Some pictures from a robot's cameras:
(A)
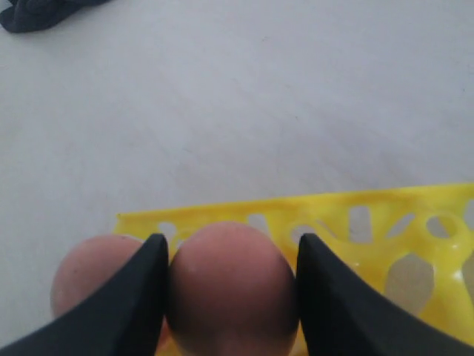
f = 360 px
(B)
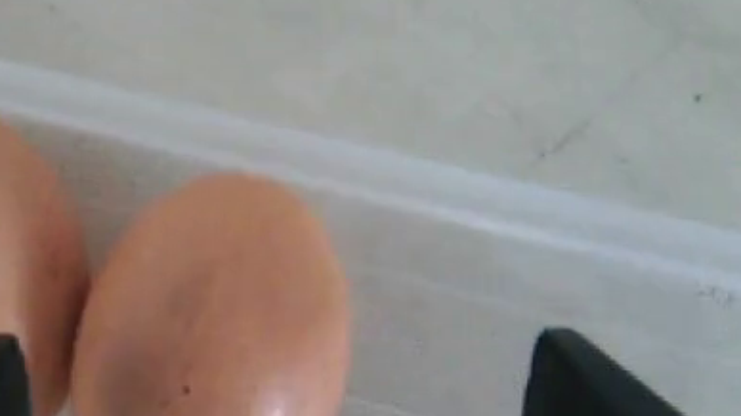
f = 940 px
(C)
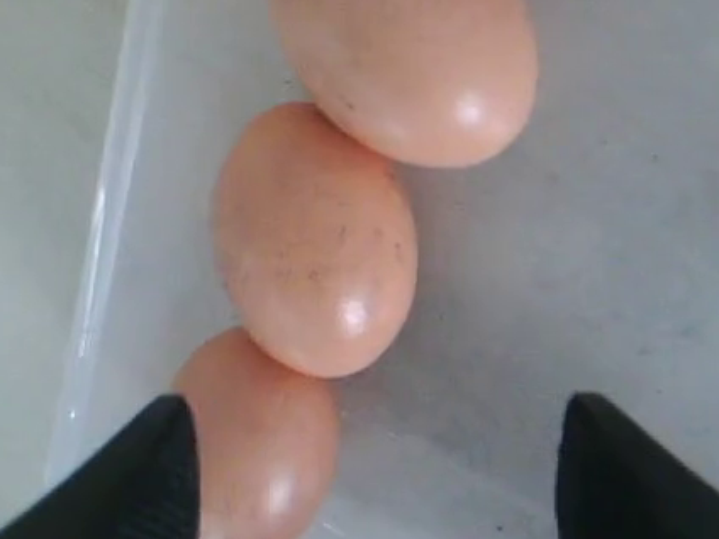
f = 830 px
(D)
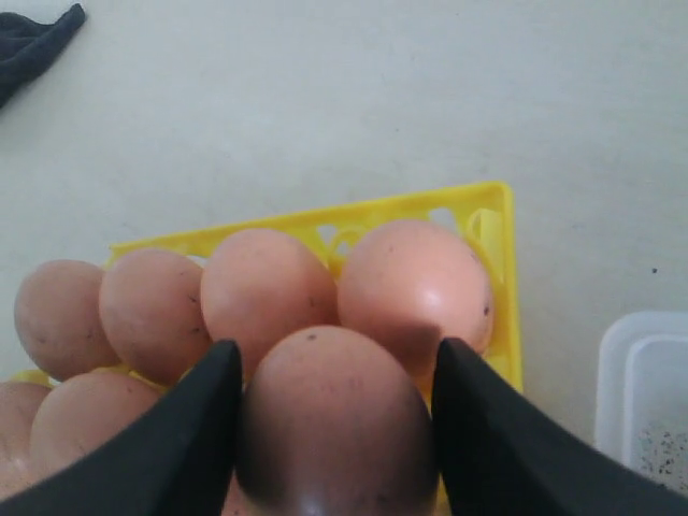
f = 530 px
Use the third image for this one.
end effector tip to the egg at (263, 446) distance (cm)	6
